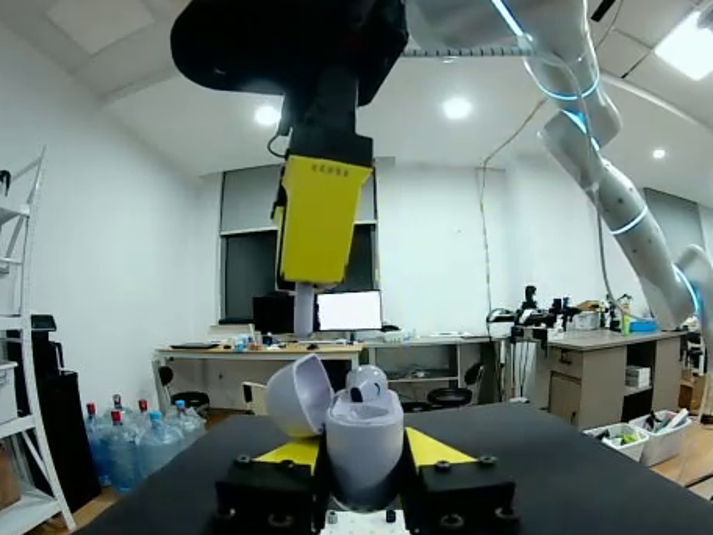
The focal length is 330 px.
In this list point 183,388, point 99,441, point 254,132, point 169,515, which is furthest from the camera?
point 183,388

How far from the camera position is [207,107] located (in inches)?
79.04

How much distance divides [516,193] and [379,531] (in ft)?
10.656

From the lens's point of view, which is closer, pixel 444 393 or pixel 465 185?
pixel 444 393

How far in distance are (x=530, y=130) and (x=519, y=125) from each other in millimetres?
138

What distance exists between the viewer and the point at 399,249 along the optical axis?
9.871ft

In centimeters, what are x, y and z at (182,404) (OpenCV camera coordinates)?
(-101.4, 75.5, 158.2)

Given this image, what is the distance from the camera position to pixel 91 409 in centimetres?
130.3

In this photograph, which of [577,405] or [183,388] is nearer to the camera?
[577,405]

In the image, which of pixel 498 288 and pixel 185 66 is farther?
pixel 498 288

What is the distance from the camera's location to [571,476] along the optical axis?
0.932ft

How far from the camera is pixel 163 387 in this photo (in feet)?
6.713

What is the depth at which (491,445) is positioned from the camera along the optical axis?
1.411 feet

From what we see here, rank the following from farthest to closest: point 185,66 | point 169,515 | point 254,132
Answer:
point 254,132 > point 169,515 > point 185,66

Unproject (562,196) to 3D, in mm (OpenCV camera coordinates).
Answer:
(2038, -773, 2791)

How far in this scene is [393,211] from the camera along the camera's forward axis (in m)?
3.074

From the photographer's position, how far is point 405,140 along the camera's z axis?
9.047 ft

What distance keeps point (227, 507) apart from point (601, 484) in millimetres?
419

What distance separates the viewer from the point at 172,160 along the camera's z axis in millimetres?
2651

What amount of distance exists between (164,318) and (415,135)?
2.663 m

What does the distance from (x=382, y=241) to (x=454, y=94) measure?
147.4cm

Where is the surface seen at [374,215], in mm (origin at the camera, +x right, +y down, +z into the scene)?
(168, -498, 3093)

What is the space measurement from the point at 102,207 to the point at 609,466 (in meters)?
2.666
